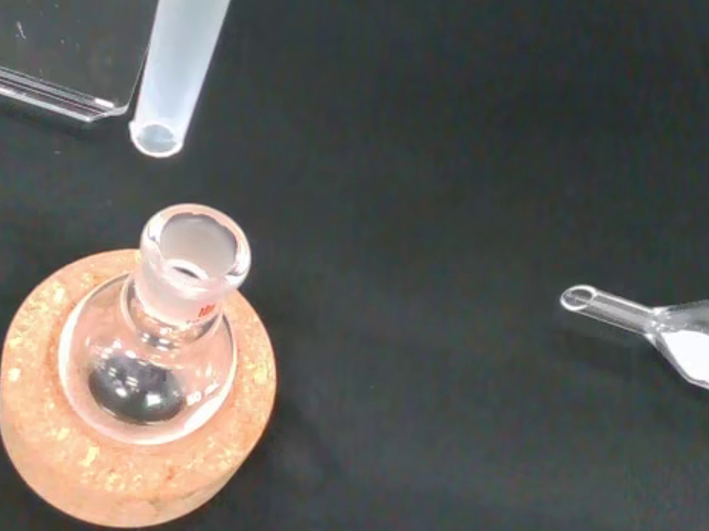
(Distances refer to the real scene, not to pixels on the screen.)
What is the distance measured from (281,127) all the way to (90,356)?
0.488 ft

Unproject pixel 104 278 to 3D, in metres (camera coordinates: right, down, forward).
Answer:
(-0.075, 0.004, 0.278)

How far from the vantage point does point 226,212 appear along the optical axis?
34.3 cm

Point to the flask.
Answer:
(156, 345)

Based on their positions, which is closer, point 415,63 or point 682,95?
point 415,63

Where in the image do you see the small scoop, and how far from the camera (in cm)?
[705, 350], 38.3 cm

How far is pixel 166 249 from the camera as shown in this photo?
0.23m

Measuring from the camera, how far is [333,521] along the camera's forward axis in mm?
297

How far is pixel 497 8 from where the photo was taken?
46.9cm

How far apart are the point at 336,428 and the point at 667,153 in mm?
239

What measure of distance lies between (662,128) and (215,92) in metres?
0.23

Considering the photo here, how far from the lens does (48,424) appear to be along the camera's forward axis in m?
0.25

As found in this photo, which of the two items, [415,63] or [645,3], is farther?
[645,3]

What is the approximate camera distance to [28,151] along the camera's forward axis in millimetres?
325

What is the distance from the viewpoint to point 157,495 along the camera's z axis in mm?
255

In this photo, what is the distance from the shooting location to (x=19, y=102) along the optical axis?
1.097 ft

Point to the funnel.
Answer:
(186, 41)

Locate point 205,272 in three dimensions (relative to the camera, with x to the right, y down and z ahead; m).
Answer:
(-0.037, 0.002, 0.229)

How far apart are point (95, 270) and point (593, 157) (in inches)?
9.84

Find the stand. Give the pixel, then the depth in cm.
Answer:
(57,461), 24.9 cm
